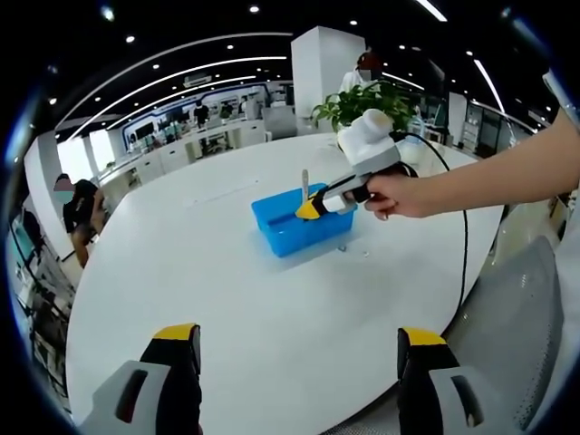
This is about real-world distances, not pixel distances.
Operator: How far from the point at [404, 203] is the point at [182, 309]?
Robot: Approx. 36.0 centimetres
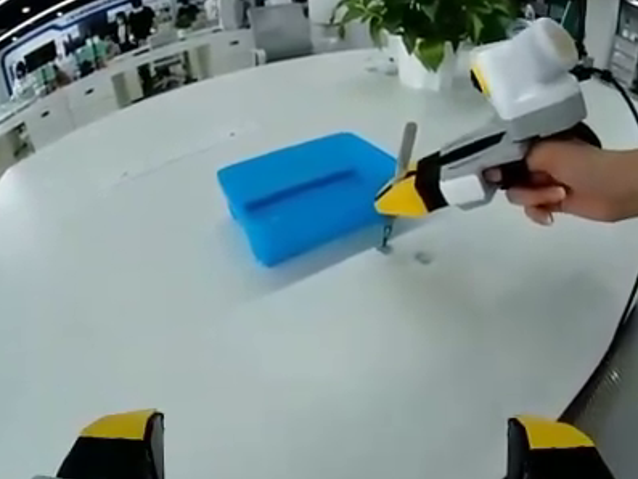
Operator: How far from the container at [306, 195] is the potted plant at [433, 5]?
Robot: Approx. 45.8 centimetres
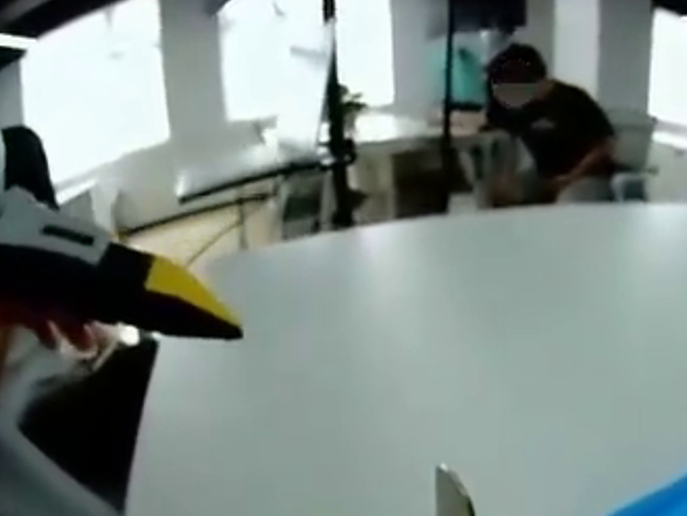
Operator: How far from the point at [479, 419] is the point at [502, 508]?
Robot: Approx. 8.0 centimetres
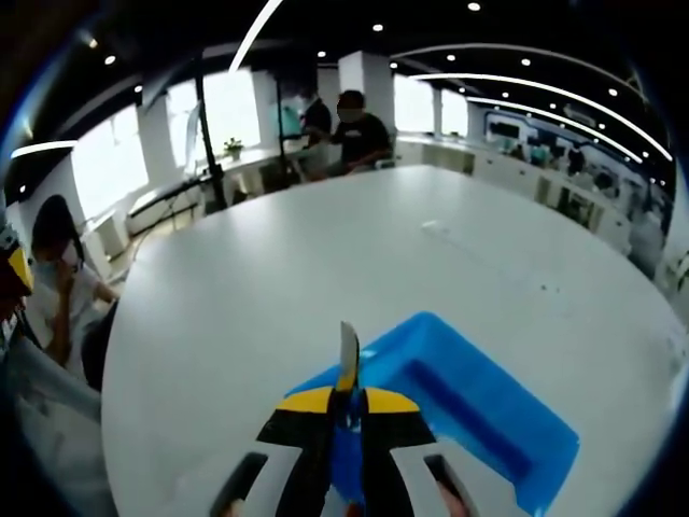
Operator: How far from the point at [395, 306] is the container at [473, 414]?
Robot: Approx. 14.0 centimetres
